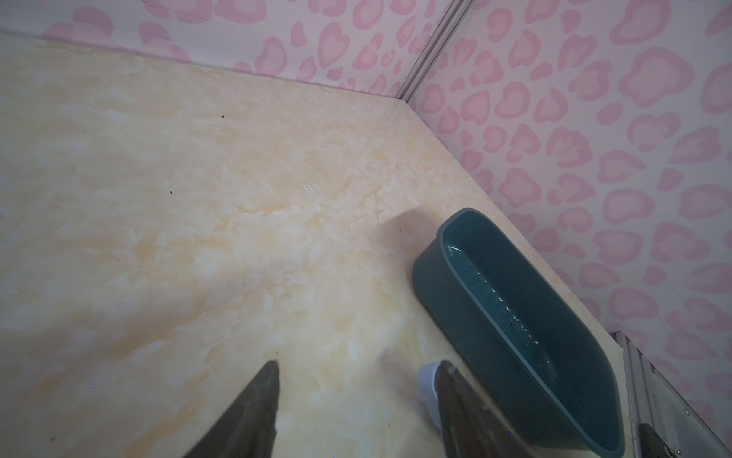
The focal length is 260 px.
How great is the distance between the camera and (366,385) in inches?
8.41

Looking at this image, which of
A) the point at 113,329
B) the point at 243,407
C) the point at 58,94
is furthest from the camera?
the point at 58,94

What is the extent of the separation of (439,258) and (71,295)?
279 mm

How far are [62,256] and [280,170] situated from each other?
0.629ft

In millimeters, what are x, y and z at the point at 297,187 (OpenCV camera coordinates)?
(-69, -45, 303)

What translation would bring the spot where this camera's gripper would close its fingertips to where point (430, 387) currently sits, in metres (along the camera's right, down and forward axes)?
(0.057, 0.062, 0.100)

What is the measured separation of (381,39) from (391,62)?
0.251 feet

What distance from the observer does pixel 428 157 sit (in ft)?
1.81

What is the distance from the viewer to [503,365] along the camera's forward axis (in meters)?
0.24

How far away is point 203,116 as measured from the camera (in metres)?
0.29

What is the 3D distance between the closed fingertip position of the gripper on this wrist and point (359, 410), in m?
0.13

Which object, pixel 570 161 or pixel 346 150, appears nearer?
pixel 346 150

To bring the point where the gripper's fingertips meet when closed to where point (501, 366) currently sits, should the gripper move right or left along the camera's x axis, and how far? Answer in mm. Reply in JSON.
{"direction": "right", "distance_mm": 139}

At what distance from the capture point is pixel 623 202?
1.664 feet

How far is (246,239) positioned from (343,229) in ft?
0.36

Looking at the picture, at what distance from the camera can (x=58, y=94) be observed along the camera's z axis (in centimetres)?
22.1

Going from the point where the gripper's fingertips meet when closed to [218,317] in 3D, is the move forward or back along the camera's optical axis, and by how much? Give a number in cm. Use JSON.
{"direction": "forward", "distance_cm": 9.3}

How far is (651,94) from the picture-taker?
0.45 metres

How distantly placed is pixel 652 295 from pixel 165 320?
80.1 centimetres

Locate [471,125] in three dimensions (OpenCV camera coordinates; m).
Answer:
(0.292, -0.246, 0.651)

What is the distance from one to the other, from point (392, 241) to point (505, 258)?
0.17 meters

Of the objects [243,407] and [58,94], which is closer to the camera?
[243,407]

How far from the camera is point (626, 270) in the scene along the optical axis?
0.53 meters

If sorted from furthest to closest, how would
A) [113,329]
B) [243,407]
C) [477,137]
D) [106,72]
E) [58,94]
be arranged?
[477,137] → [106,72] → [58,94] → [113,329] → [243,407]

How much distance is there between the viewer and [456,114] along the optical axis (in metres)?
0.67

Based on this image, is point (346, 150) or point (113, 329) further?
point (346, 150)

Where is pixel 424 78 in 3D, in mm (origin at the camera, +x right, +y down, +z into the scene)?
(183, -378, 691)
